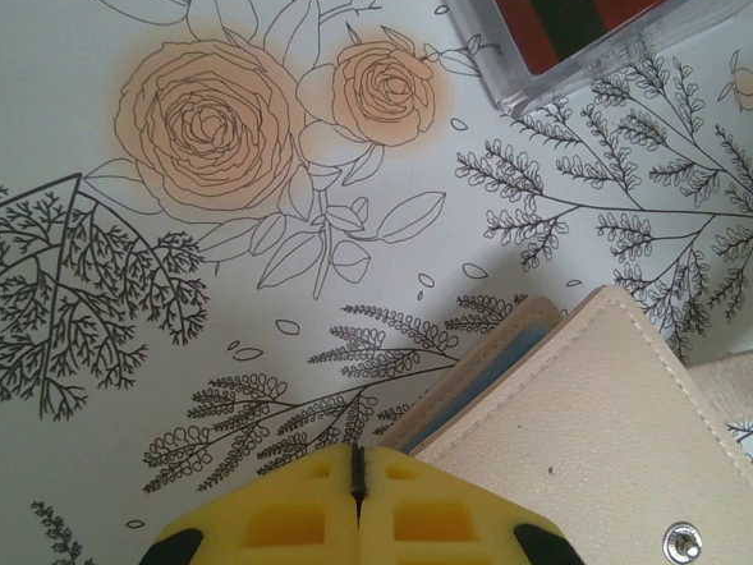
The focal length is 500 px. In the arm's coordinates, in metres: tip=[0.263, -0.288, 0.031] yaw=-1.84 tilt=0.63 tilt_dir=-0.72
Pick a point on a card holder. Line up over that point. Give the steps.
Card holder: at (600, 418)
Where the gripper would land: (334, 453)
Offset right in the picture: about 0.051 m
Offset up in the picture: about 0.008 m
Picture right, in the arm's axes = (cos(yaw), sin(yaw)) = (cos(-1.84), sin(-1.84)) = (-0.266, -0.964)
Picture up, in the arm's axes = (-sin(yaw), cos(yaw)) = (0.964, -0.266)
Move = offset right * picture right + offset up * picture up = 0.051 * (-0.266, -0.964) + 0.008 * (0.964, -0.266) = (-0.006, -0.051) m
New position = tip + move = (0.263, -0.288) + (-0.006, -0.051) = (0.257, -0.339) m
Distance to move = sqrt((-0.006)^2 + (-0.051)^2) = 0.051 m
Lined up before moving (within 0.02 m)? 0.051 >= 0.02, so no
